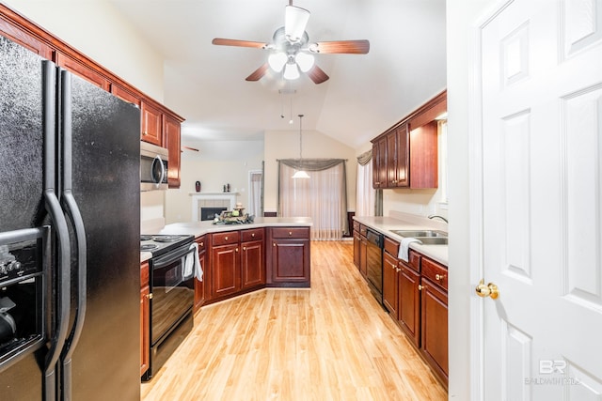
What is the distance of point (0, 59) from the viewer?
0.63 m

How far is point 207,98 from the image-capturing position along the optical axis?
464 centimetres

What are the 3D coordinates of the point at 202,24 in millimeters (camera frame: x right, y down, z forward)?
(-992, -1775, 2713)

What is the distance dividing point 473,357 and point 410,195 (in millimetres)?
3045

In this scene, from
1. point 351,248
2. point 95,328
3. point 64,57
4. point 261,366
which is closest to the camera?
point 95,328

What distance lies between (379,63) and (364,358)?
301 centimetres

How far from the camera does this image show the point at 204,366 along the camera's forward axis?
201 centimetres

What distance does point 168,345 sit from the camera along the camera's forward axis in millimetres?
2102

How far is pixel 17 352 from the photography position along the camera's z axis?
2.17 ft

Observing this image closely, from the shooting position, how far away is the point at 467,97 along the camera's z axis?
1241 millimetres

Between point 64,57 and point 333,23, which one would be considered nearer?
point 64,57

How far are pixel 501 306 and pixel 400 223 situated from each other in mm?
2801

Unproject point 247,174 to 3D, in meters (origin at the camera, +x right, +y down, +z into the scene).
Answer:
(-1.76, -0.87, 8.93)

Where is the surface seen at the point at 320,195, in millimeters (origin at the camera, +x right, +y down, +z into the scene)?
(530, -129, 7387)

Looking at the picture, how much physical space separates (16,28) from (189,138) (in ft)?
22.2

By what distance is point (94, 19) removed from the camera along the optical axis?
2.19 meters

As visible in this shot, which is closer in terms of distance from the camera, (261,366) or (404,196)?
(261,366)

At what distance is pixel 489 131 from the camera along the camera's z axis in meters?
1.10

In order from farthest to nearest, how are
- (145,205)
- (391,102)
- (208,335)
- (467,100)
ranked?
1. (391,102)
2. (145,205)
3. (208,335)
4. (467,100)

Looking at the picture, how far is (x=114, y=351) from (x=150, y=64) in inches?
122

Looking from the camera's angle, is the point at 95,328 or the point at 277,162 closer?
the point at 95,328

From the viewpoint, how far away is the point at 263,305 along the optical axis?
10.2ft

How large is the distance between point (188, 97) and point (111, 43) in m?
2.22
